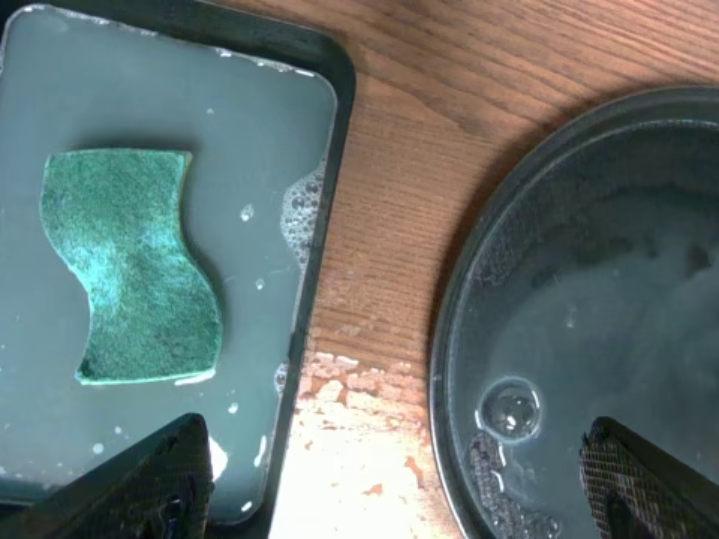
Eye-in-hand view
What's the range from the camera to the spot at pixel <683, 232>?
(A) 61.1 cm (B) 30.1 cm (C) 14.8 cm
(B)
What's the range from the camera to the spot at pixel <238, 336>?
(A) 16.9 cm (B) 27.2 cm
(B)
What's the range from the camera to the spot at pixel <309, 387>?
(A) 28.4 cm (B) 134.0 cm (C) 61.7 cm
(A)
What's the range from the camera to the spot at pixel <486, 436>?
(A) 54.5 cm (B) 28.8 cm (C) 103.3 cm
(B)
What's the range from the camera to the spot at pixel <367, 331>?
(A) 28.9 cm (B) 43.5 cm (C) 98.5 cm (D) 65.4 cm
(A)
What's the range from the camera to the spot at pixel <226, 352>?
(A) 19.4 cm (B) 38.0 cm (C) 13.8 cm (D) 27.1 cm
(D)
